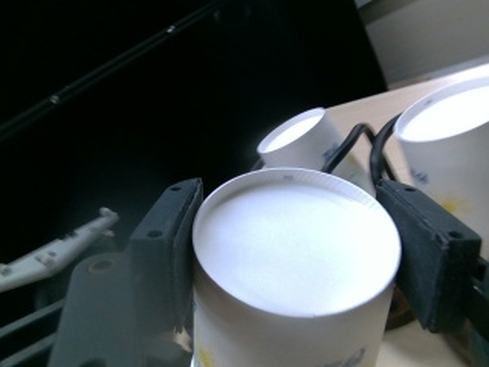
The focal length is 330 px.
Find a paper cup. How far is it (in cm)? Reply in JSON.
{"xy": [297, 237], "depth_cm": 8.5}
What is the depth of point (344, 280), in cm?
7.5
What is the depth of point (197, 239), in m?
0.082
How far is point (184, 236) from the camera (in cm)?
7.8
